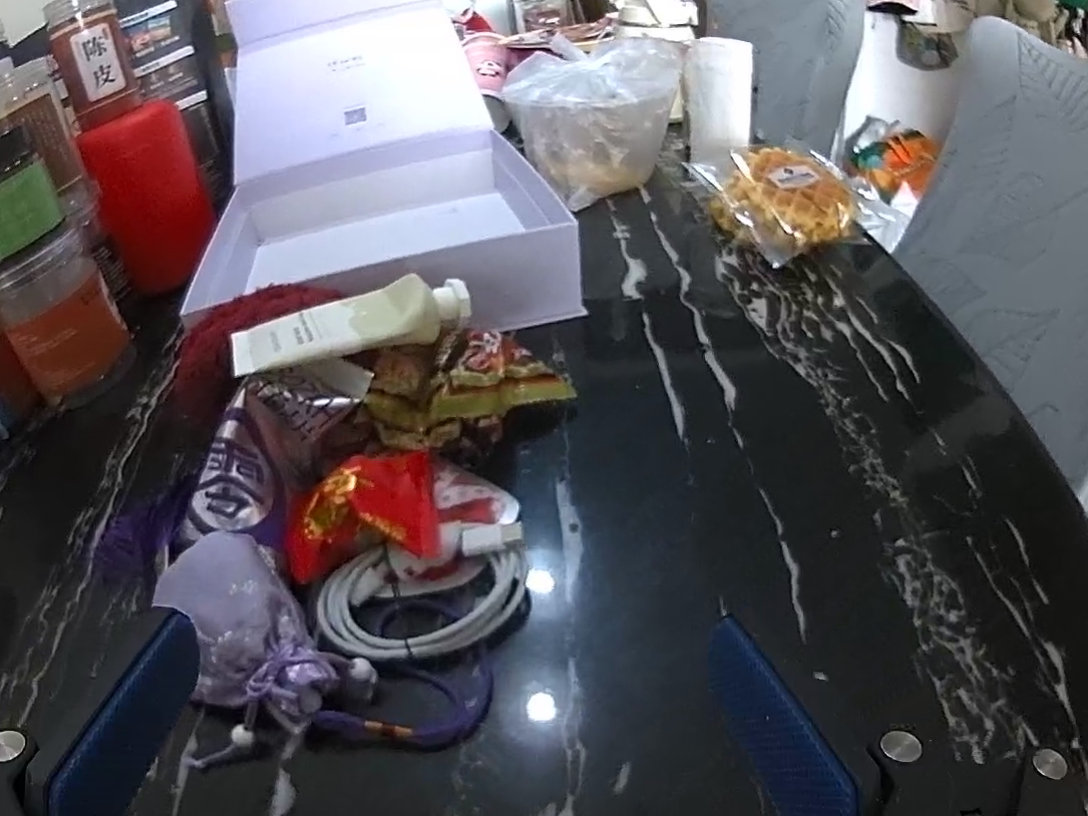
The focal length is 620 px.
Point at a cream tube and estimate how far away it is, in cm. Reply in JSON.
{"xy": [347, 333], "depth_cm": 24.0}
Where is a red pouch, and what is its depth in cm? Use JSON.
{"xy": [367, 508], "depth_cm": 21.1}
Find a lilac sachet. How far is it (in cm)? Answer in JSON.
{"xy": [242, 629], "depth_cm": 18.4}
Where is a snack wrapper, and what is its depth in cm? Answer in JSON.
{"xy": [457, 388], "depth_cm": 24.2}
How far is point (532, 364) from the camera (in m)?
0.28
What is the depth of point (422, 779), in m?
0.17
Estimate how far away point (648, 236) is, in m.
0.41
